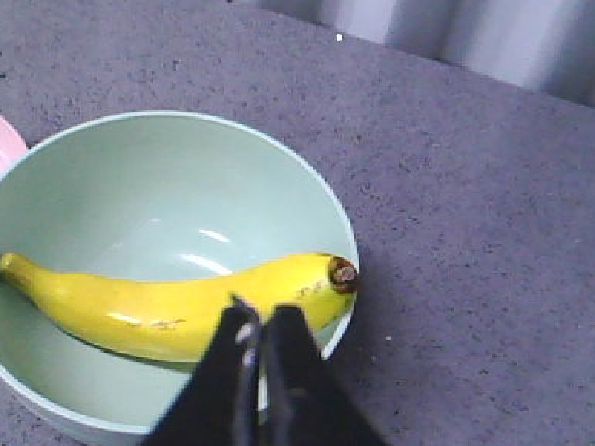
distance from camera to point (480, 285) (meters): 0.519
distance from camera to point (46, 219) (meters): 0.412
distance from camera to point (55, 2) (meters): 0.653
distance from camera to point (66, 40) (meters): 0.619
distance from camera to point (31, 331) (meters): 0.391
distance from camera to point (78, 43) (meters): 0.619
